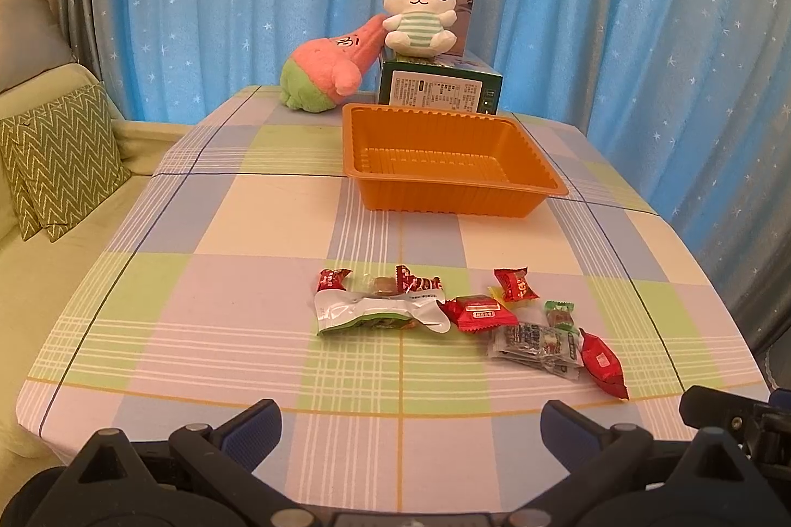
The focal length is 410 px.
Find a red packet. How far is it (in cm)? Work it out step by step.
Position in the image: (479, 311)
Edges: (448, 316), (509, 310)
Span in pixels = sqrt((509 - 448)**2 + (316 - 310)**2) = 61 px
Actual span ~ 5.2 cm
Distance = focal length * actual span / span in pixels = 410 * 5.2 / 61 = 35.0 cm
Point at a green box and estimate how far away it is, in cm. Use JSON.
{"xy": [441, 88], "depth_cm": 60.9}
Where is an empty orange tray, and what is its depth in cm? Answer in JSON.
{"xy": [450, 190], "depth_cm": 45.2}
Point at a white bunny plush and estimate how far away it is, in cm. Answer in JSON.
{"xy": [419, 10], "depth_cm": 54.4}
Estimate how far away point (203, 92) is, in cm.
106.4
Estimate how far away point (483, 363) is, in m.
0.343
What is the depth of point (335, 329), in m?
0.343
